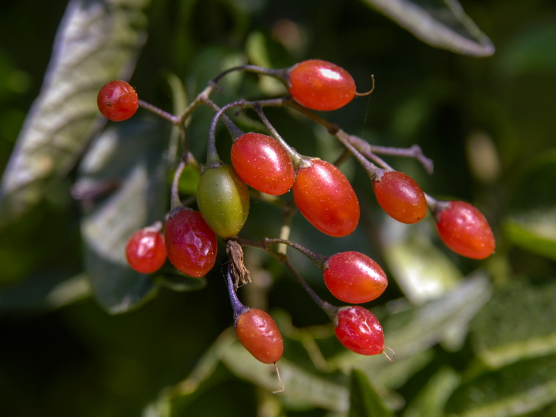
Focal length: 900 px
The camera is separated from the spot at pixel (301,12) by 0.203 m.
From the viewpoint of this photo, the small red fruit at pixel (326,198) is 0.119 m away.
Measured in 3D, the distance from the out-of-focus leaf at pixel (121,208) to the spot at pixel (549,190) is 0.088 m.
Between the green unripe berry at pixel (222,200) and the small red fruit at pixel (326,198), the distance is 0.014 m.
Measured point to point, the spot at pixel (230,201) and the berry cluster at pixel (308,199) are 0.011 m apart.
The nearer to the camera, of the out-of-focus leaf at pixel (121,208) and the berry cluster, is the berry cluster.
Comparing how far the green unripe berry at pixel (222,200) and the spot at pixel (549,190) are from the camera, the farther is the spot at pixel (549,190).
